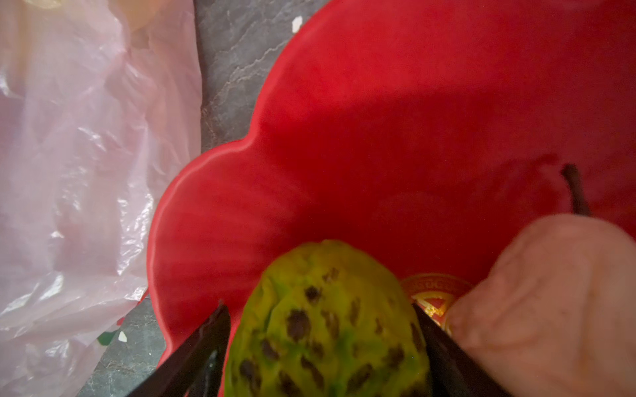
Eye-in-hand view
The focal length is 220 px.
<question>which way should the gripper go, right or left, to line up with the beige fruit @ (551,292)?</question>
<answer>right</answer>
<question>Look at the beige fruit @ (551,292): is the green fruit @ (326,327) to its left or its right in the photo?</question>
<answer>left</answer>
